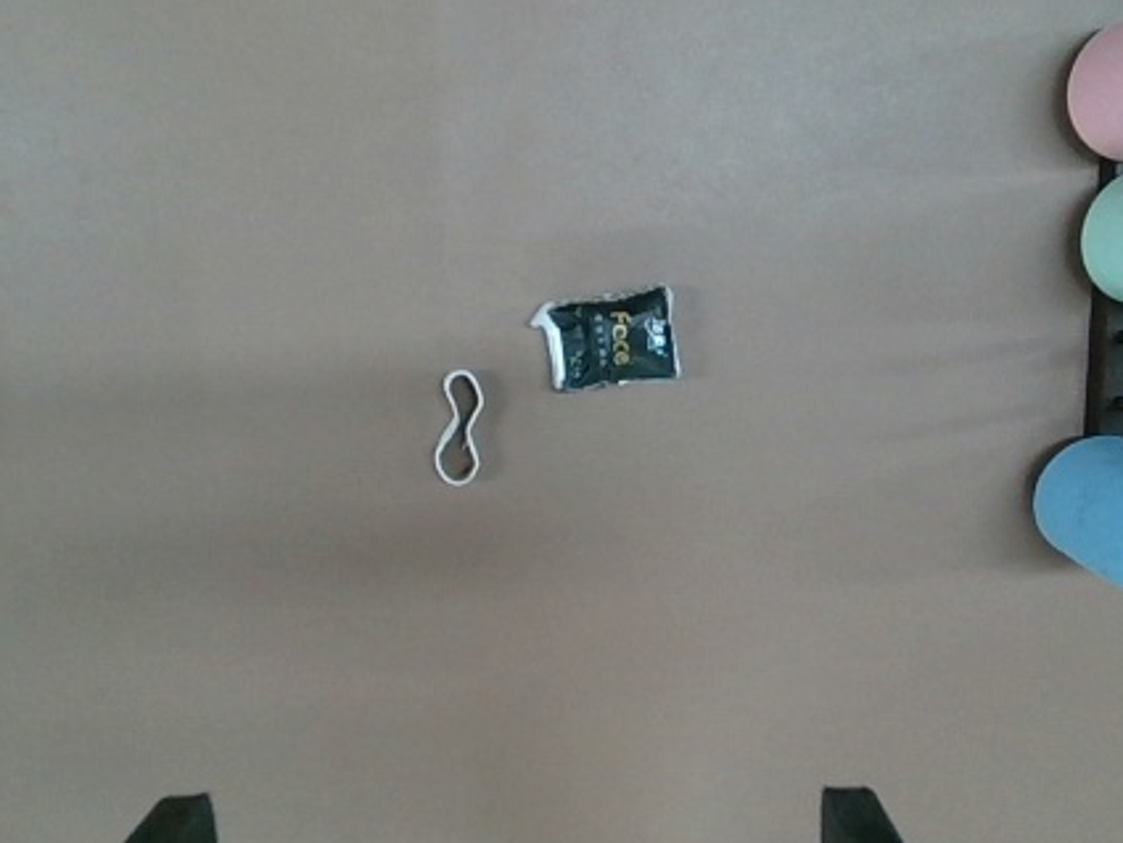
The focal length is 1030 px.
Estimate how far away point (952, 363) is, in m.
0.619
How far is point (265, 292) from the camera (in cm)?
61.6
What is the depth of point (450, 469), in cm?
63.7
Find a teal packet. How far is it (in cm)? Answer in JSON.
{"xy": [614, 339], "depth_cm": 59.2}
